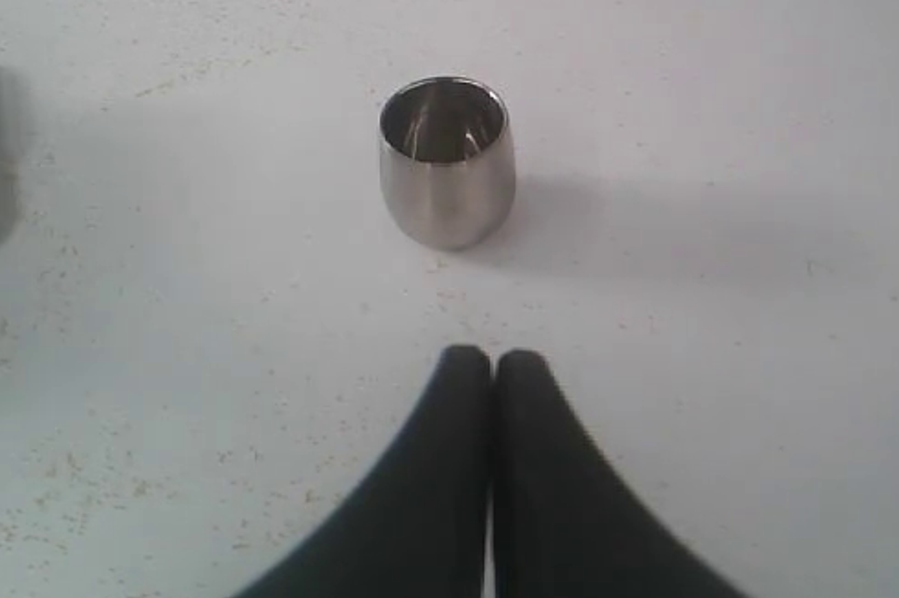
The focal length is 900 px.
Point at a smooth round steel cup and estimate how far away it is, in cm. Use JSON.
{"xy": [455, 204], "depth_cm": 46.4}
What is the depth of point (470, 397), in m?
0.100
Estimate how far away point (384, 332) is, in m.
0.466
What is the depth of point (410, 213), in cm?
47.9
